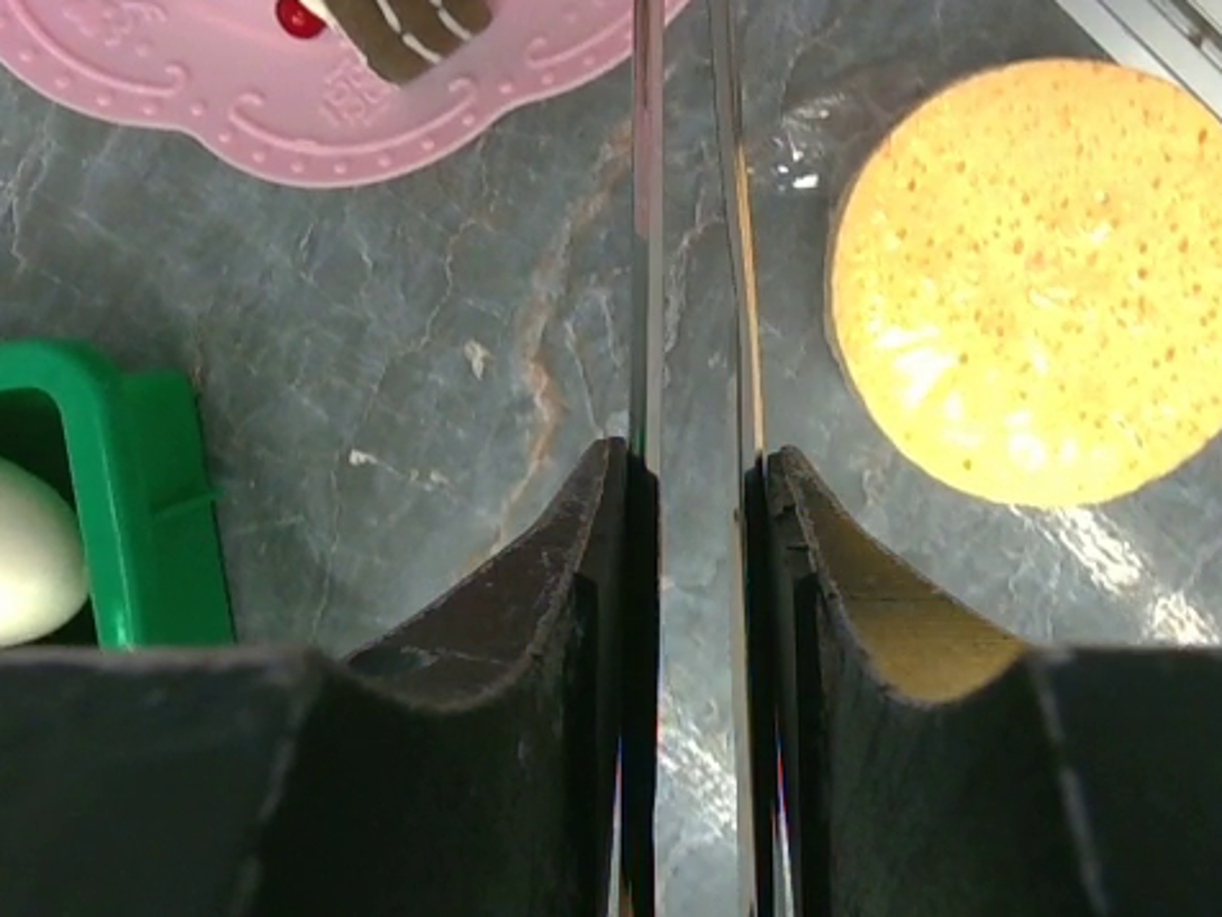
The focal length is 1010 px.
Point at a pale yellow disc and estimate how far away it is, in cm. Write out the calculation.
Pixel: (1056, 242)
Opposite edges: (1051, 60), (1051, 504)
Apparent size = 504 - 60 = 444 px
True size ~ 10.7 cm
Depth = focal length * true size / apparent size = 1010 * 10.7 / 444 = 24.3 cm
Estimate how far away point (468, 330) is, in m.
0.296
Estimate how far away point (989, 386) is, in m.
0.244
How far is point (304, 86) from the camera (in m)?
0.283
